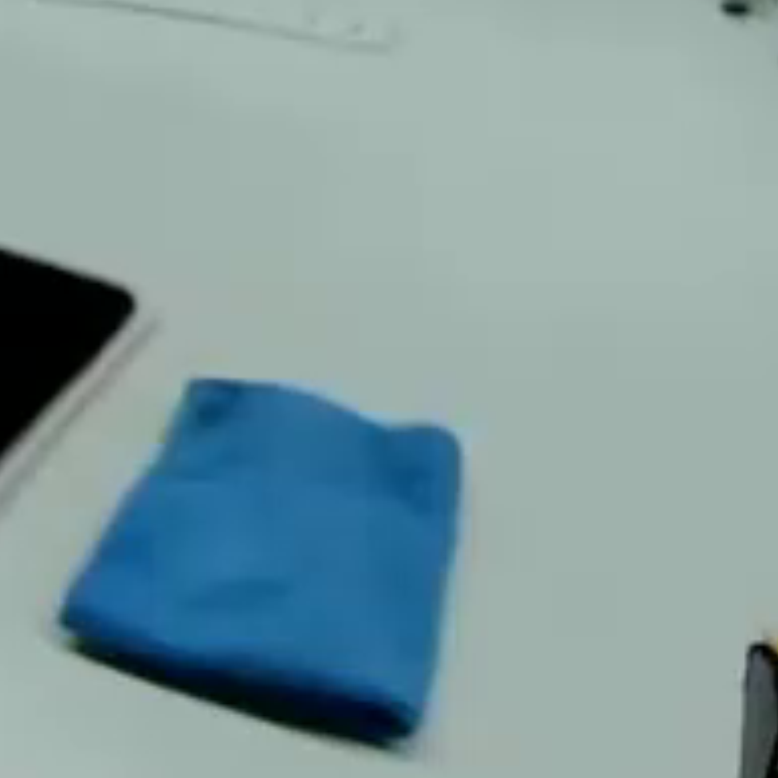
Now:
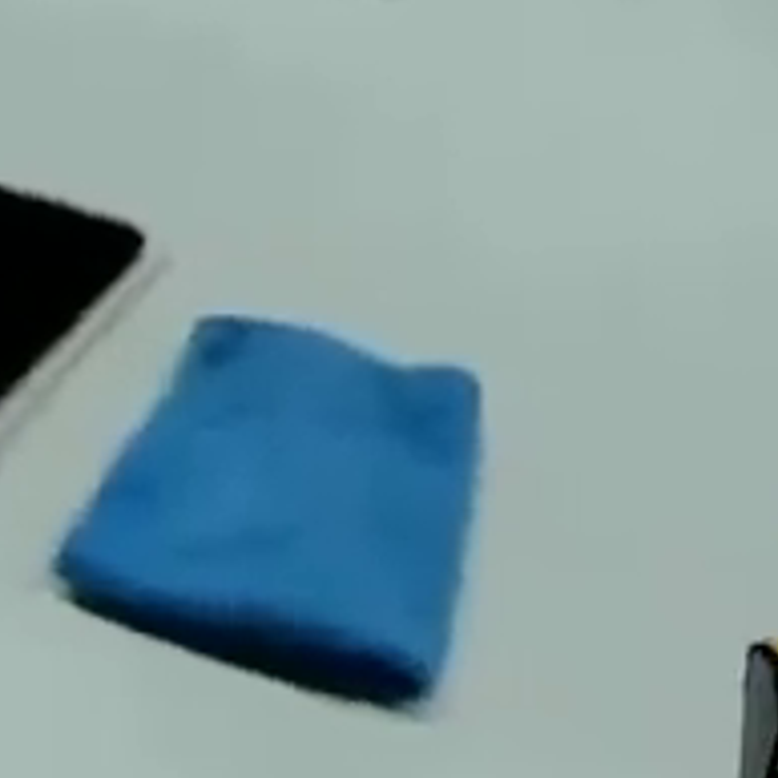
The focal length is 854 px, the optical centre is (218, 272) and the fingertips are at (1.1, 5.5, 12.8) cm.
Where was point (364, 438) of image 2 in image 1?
[352, 494]
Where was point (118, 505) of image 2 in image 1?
[118, 559]
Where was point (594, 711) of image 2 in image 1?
[577, 750]
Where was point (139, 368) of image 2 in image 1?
[134, 427]
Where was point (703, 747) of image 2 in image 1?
[694, 775]
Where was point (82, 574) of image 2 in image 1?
[85, 624]
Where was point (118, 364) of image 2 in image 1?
[114, 423]
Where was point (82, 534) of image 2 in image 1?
[84, 586]
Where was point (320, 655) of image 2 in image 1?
[312, 699]
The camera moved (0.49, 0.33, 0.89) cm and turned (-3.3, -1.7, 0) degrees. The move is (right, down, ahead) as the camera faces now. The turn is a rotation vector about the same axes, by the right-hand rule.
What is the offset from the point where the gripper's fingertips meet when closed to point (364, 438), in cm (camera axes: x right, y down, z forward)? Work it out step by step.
Match in image 1: (352, 494)
Lens distortion: too large to triangulate
Depth ~ 21.6 cm
Right of the camera = (x - centre x) * depth / focal length = (364 - 218) * 21.6 / 854 = 3.7 cm
Down from the camera = (y - centre y) * depth / focal length = (438 - 272) * 21.6 / 854 = 4.2 cm
Offset = (right, down, depth) - fingertips = (3.7, 4.2, 21.6) - (1.1, 5.5, 12.8) = (2.6, -1.3, 8.8) cm
Between the fingers? no
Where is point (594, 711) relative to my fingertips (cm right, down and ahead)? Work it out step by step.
Match in image 1: (577, 750)
Lens distortion: too large to triangulate
Depth ~ 16.3 cm
Right of the camera ~ 8.6 cm
Down from the camera ~ 10.1 cm
Offset = (right, down, depth) - fingertips = (8.6, 10.1, 16.3) - (1.1, 5.5, 12.8) = (7.5, 4.6, 3.5) cm
Between the fingers? no
